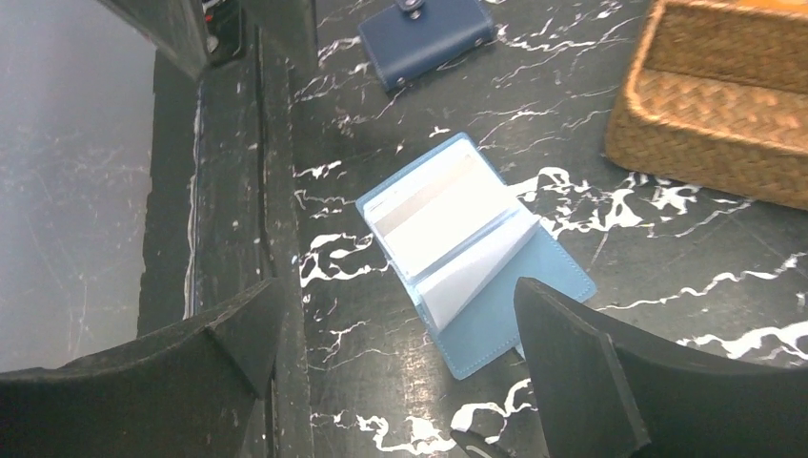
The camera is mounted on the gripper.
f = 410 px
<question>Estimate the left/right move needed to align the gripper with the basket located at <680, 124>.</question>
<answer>Approximately 6.3 inches to the right.</answer>
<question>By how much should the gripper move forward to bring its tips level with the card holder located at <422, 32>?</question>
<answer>10.7 inches more.</answer>
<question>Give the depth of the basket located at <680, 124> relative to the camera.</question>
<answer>8.9 inches.</answer>
